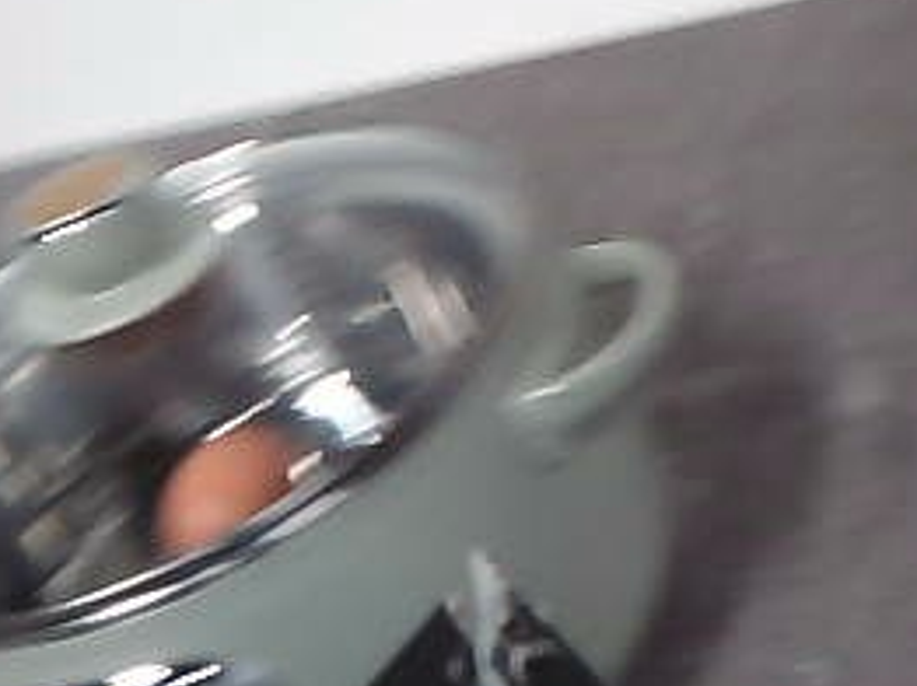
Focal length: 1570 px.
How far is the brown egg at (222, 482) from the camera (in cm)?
49.7
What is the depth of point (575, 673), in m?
0.113
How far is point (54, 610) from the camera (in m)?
0.381
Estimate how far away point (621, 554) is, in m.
0.450
